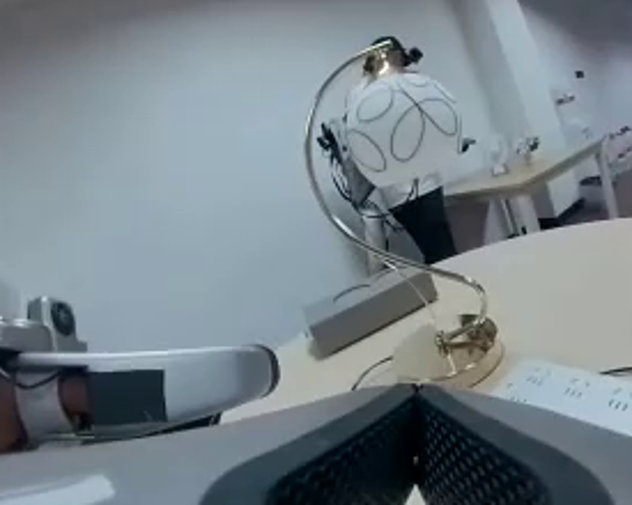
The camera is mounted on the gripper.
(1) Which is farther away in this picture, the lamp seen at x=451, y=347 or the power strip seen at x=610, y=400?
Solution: It would be the lamp.
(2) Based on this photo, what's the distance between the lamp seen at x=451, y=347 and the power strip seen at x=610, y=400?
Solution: About 21.9 cm, straight-line.
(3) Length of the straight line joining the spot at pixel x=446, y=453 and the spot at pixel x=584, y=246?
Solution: It comes to 63.2 cm.
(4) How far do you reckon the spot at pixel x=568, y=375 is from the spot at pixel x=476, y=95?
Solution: It's about 272.7 cm.
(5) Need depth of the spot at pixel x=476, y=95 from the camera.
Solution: Roughly 237.3 cm from the viewpoint.
